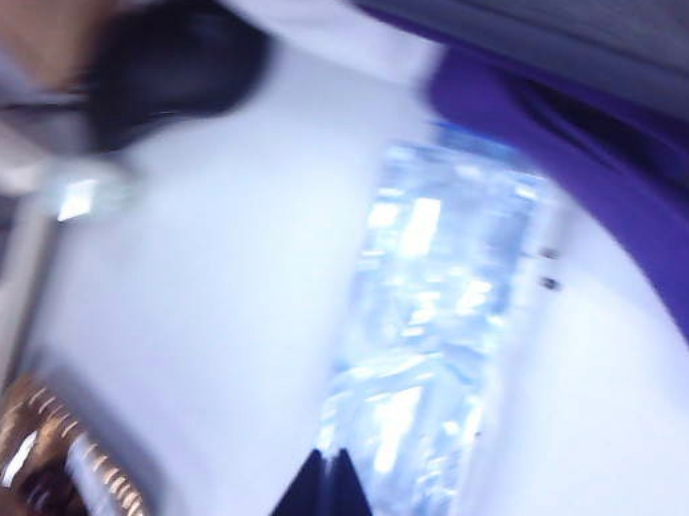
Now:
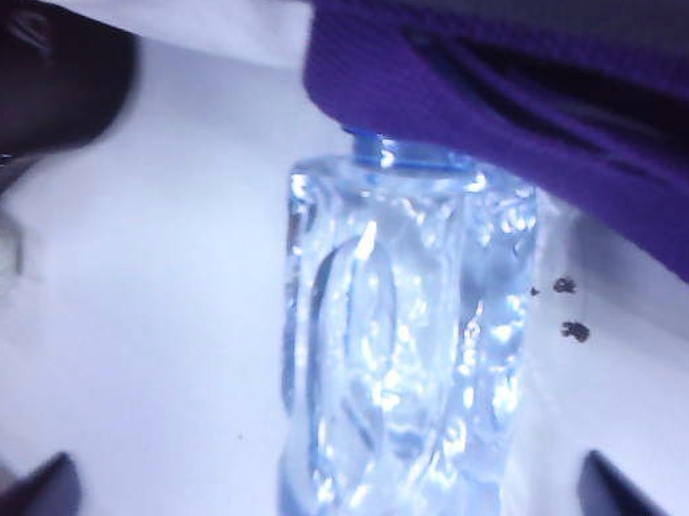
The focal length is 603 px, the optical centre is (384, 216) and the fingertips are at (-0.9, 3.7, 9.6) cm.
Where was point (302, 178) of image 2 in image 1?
[401, 149]
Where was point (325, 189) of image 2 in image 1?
[420, 159]
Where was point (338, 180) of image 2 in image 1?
[430, 154]
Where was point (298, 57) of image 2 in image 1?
[409, 78]
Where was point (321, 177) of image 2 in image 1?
[414, 150]
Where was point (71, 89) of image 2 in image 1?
[222, 72]
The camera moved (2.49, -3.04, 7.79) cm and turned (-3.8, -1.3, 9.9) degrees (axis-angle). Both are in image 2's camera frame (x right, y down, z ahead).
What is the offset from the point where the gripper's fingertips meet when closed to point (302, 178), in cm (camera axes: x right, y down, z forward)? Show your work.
Same point in image 1: (401, 149)
Lens distortion: small
With the camera's turn undone = (401, 149) rotated by (3.8, 1.3, -9.9) degrees = (400, 105)
Parallax in x = 400 − 302 = 98 px
Pixels from centre = 400 − 384 = 16 px
Depth = (focal length × move right − pixels from centre × move ahead) / parallax = (603 × 2.49 − 16 × 7.79) / 98 = (1501.47 − 124.64) / 98 = 1376.83 / 98 = 14.0 cm
Right of the camera = (x − centre x) × depth / focal length = (302 − 384) × 14.0 / 603 = -1.9 cm
Down from the camera = (y − centre y) × depth / focal length = (178 − 216) × 14.0 / 603 = -0.9 cm
Offset = (right, down, depth) − fingertips = (-1.9, -0.9, 14.0) − (-0.9, 3.7, 9.6) = (-1.0, -4.6, 4.4) cm
Would closing now pinch that exact spot? no
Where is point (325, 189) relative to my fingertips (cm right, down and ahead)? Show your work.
Same point in image 1: (420, 159)
Lens distortion: small
With the camera's turn undone = (420, 159) rotated by (3.8, 1.3, -9.9) degrees = (420, 112)
Parallax in x = 420 − 325 = 95 px
Pixels from centre = 420 − 384 = 36 px
Depth = (focal length × move right − pixels from centre × move ahead) / parallax = (603 × 2.49 − 36 × 7.79) / 95 = (1501.47 − 280.44) / 95 = 1221.03 / 95 = 12.9 cm
Right of the camera = (x − centre x) × depth / focal length = (325 − 384) × 12.9 / 603 = -1.3 cm
Down from the camera = (y − centre y) × depth / focal length = (189 − 216) × 12.9 / 603 = -0.6 cm
Offset = (right, down, depth) − fingertips = (-1.3, -0.6, 12.9) − (-0.9, 3.7, 9.6) = (-0.4, -4.3, 3.3) cm
Would closing now pinch that exact spot? no
